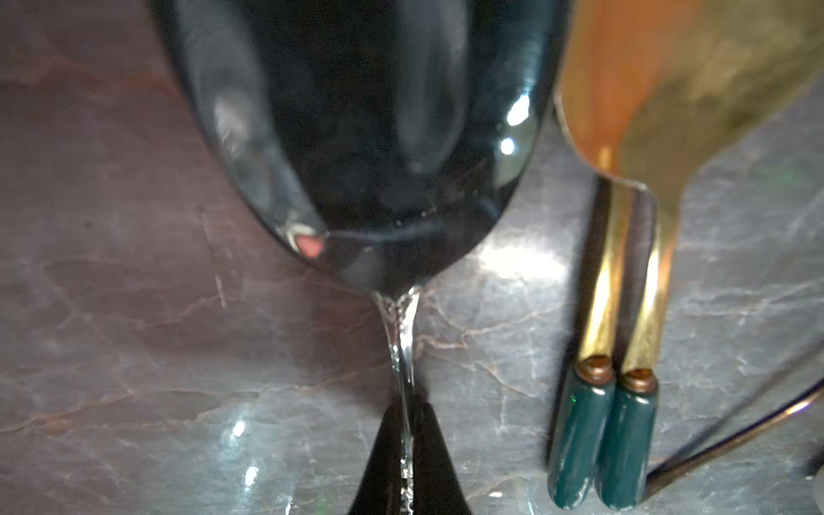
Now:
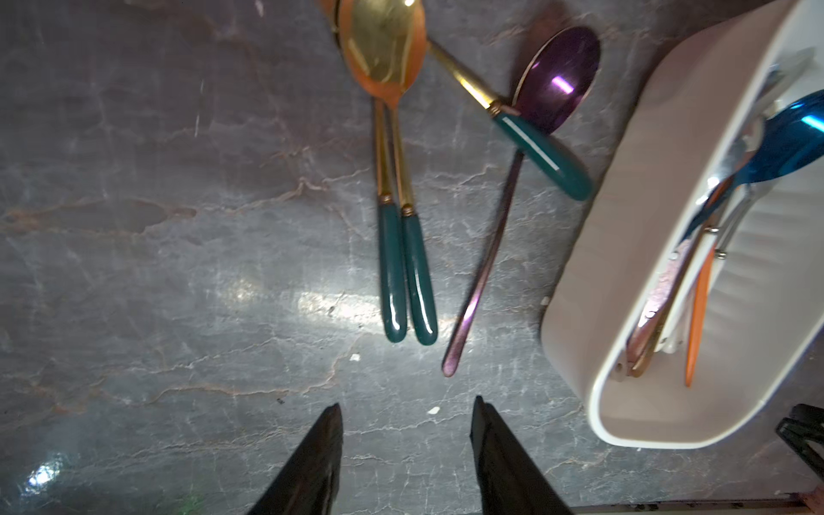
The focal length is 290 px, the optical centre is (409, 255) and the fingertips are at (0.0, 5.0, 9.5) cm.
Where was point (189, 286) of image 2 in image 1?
[273, 457]
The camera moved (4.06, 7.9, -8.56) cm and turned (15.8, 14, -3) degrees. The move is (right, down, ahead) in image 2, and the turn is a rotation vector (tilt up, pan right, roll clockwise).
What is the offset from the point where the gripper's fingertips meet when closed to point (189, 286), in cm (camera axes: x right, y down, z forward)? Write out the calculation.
In image 1: (273, 457)
Lens distortion: small
With the camera's turn undone = (273, 457) rotated by (-15.8, -14, 3) degrees = (82, 665)
Disparity in y = 665 - 286 = 379 px
Pixels from centre = 665 - 255 = 410 px
Depth = (focal length · move down - pixels from centre · move ahead) / disparity = (290 · 7.9 - 410 · (-8.56)) / 379 = (2291 - (-3509.6)) / 379 = 5800.6 / 379 = 15.3 cm
Right of the camera ≈ -11.7 cm
Down from the camera ≈ 1.5 cm
From the fingertips = (right, down, depth) - fingertips = (-11.7, 1.5, 15.3) - (0.0, 5.0, 9.5) = (-11.7, -3.5, 5.8) cm
Is that point where the fingertips would close? no
